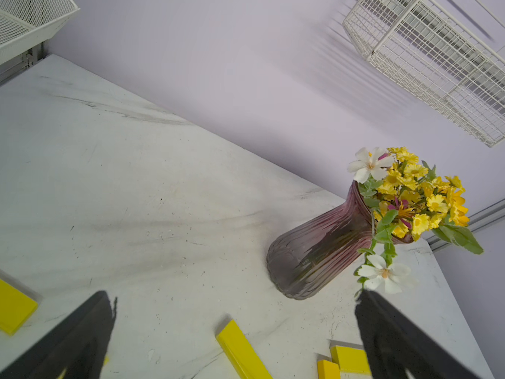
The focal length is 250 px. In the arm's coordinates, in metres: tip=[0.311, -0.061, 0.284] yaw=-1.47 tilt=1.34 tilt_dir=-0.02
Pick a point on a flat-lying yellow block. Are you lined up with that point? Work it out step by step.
Flat-lying yellow block: at (349, 358)
Spot straight below the gripper: below the picture
Error right in the picture ≈ 0.349 m
Error up in the picture ≈ 0.071 m
Picture right, in the arm's axes = (cos(yaw), sin(yaw)) = (cos(-1.47), sin(-1.47)) = (0.101, -0.995)
Picture up, in the arm's axes = (-sin(yaw), cos(yaw)) = (0.995, 0.101)
Move = error right × picture right + error up × picture up = 0.349 × (0.101, -0.995) + 0.071 × (0.995, 0.101) = (0.106, -0.340) m
Goal = tip + move = (0.311, -0.061) + (0.106, -0.340) = (0.417, -0.401) m
Length of the move = √(0.106² + (-0.340)²) = 0.356 m
Lined up (within 0.02 m)? 0.356 ≥ 0.02, so no
